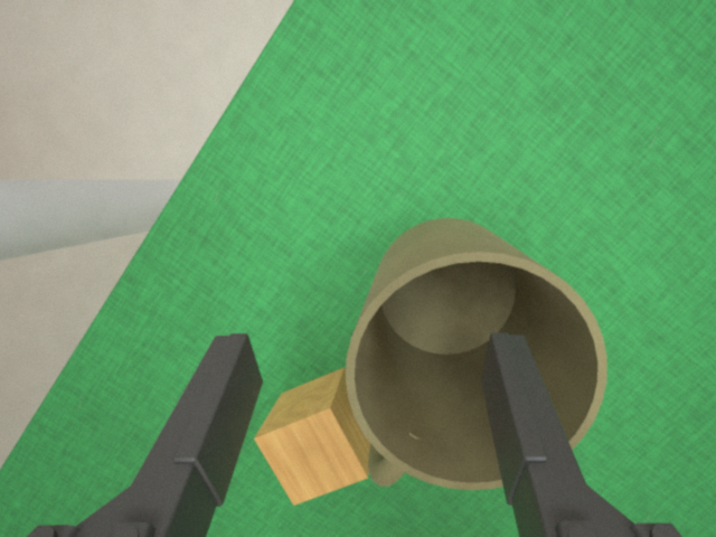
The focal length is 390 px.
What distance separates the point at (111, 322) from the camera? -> It's about 26.9 cm away.
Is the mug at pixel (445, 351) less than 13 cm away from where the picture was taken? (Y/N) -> N.
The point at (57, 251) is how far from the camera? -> Roughly 111.1 cm from the viewpoint.
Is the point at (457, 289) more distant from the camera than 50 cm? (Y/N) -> N.
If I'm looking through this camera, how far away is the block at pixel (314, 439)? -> 21.5 cm, roughly.
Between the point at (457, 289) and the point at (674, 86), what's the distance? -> It's about 15.8 cm.
